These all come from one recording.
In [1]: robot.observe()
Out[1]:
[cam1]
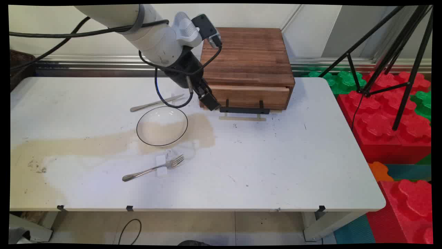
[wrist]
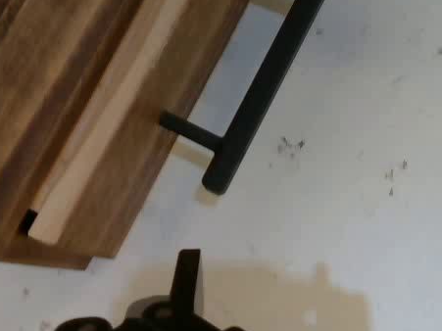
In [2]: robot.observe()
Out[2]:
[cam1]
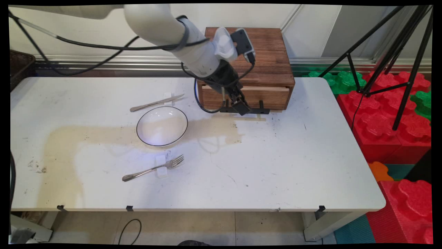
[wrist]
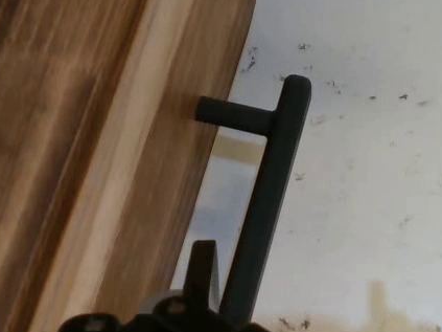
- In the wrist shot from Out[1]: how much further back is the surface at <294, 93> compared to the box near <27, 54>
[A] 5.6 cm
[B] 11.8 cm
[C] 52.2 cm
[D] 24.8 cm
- B
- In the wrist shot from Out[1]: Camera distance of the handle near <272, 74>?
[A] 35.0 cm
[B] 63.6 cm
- A
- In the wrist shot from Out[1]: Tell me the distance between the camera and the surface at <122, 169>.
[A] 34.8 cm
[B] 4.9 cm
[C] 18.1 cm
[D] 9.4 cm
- A
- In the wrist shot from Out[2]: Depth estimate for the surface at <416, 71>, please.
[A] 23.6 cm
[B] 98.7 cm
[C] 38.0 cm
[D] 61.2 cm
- C
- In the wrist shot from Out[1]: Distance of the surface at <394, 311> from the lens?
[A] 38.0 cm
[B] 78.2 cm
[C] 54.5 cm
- A
